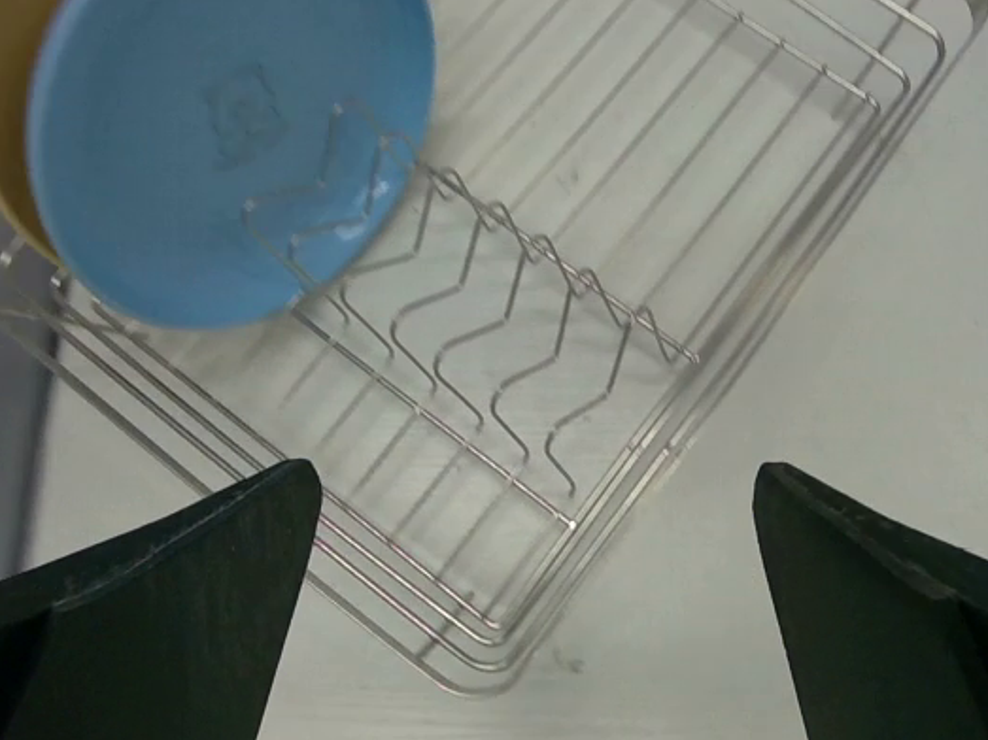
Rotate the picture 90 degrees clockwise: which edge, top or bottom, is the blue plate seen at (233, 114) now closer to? top
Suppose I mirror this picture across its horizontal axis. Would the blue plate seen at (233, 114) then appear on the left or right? left
